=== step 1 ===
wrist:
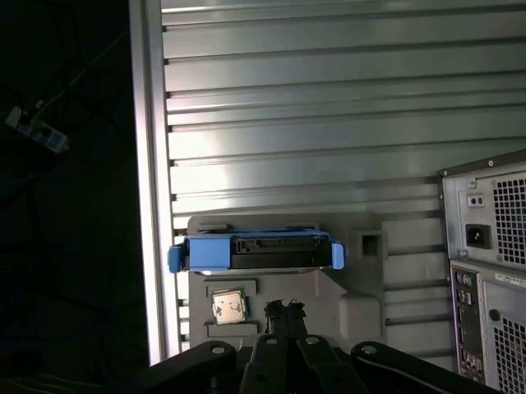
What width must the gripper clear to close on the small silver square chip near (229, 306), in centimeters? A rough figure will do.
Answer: 4 centimetres.
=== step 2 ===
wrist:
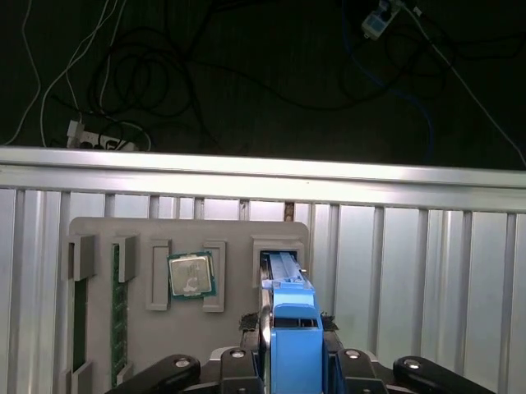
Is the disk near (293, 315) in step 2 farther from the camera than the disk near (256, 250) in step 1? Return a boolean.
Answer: False
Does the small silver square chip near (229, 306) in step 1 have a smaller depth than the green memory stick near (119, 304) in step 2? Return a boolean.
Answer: False
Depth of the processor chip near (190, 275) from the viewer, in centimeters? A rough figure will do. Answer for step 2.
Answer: 26 centimetres.
